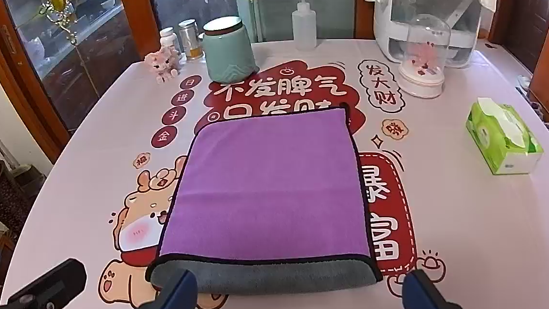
**Any idea which is longer in real life, the tissue box near (509,147) or the cloth near (270,208)?**
The cloth.

**The teal jar is fixed in place; which horizontal direction should the tissue box near (509,147) be shifted to reach it?**
Left.

**Which way, left or right, should the cloth near (270,208) be dragged across the image to reach the tissue box near (509,147)?**
Right.

**If the cloth near (270,208) were slid to the tissue box near (509,147), which way would it move in the image, down or up?**
Up.

